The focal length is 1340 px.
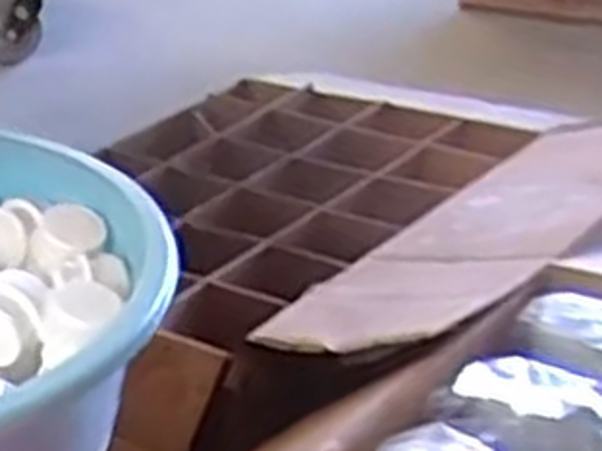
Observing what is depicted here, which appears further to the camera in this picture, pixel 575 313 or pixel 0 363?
pixel 575 313

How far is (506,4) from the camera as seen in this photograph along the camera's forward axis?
290.9cm

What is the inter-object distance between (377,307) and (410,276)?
93 millimetres

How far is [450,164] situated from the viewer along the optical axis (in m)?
1.692

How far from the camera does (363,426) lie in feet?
3.440

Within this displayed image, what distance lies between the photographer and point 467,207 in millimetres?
1537

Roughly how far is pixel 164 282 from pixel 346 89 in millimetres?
1306

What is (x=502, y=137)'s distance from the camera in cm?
176.1

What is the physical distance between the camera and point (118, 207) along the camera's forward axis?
76.5 centimetres

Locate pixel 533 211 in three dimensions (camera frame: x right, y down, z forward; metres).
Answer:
(0.242, -0.015, 1.463)

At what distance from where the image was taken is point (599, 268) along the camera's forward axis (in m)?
1.306

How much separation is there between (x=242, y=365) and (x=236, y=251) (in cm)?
26.8

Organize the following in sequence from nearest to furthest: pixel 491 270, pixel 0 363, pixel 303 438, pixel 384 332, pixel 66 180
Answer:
pixel 0 363
pixel 66 180
pixel 303 438
pixel 384 332
pixel 491 270

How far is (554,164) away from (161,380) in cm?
58.6

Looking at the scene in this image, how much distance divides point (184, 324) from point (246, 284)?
0.079 metres

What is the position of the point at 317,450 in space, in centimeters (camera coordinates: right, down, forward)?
(1.2, 16.8, 100.7)

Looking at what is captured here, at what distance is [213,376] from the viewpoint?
1259 mm

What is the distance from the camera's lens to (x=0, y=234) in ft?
2.545

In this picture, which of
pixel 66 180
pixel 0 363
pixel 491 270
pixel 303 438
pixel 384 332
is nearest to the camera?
pixel 0 363

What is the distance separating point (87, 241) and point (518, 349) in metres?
0.514

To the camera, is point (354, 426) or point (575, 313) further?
point (575, 313)

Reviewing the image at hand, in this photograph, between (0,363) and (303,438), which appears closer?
(0,363)

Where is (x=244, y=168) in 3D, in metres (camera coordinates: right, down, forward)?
(-0.072, -0.072, 1.691)
